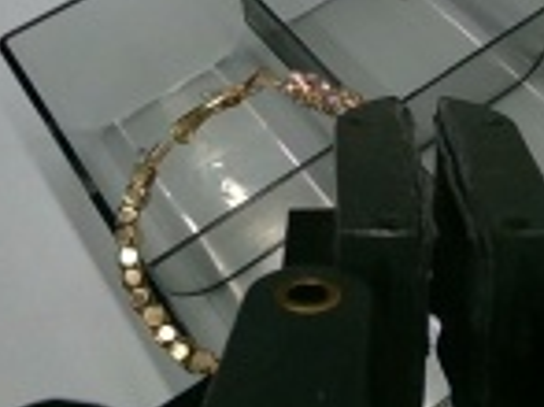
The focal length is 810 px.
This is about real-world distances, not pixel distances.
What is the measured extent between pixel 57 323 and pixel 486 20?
13.8 cm

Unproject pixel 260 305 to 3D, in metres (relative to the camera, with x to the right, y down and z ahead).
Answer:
(-0.001, 0.009, 0.071)

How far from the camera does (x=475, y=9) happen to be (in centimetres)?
22.3

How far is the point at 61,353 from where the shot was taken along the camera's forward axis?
0.193 meters

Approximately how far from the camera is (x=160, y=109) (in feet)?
0.732

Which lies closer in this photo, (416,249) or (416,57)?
(416,249)

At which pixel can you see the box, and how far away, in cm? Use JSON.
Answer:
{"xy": [123, 5], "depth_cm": 19.4}

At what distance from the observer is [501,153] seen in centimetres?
8.8

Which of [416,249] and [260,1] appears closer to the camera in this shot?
[416,249]

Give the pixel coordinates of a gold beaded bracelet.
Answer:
(131, 257)

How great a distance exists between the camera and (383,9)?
228 millimetres

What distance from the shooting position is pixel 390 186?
0.278 ft

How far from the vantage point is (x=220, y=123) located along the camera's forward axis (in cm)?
21.6

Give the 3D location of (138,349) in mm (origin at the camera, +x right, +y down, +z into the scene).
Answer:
(-29, 32, 191)

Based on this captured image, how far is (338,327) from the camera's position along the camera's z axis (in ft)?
0.222

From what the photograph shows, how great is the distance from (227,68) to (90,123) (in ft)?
0.132

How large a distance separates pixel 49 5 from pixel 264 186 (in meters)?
0.103

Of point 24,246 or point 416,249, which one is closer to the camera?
point 416,249
